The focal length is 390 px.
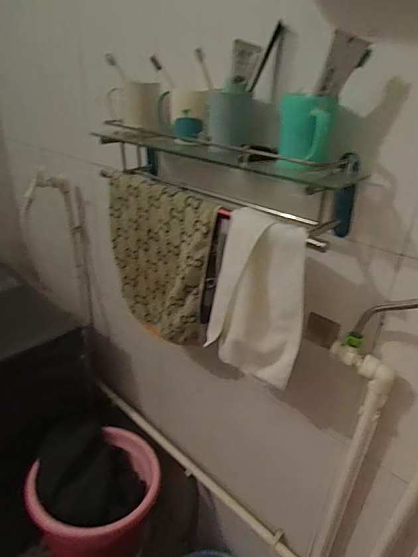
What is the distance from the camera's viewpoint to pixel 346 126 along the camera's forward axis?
0.631m

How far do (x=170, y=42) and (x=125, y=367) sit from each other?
1107 millimetres

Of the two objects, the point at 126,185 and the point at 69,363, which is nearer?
the point at 126,185

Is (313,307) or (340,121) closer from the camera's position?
(340,121)

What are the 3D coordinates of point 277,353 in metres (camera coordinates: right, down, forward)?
(0.128, 0.140, 0.731)

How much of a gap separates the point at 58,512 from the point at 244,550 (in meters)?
0.975

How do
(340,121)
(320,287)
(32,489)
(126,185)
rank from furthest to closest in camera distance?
(32,489) → (126,185) → (320,287) → (340,121)

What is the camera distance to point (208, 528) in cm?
125.1

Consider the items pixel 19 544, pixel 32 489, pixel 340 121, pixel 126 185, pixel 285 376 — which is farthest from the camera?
pixel 19 544

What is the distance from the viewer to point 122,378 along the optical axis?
1513 mm

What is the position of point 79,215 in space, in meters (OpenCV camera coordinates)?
(-0.467, -0.229, 1.405)

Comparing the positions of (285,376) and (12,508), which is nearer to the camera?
(285,376)

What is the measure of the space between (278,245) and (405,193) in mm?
213

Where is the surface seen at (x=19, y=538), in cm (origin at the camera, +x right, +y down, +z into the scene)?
(-67.6, 93.0, 138.6)

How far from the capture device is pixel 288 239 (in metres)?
0.630

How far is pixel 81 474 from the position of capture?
3.798 ft

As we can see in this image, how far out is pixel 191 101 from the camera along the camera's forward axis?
0.792 meters

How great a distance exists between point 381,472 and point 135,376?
0.952 meters

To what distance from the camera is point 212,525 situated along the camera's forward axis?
1255 mm

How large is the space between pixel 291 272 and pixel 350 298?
22.0 cm

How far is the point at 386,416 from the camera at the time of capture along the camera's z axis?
764 millimetres

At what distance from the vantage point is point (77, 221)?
1420mm

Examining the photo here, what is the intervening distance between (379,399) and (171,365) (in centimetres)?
82.7
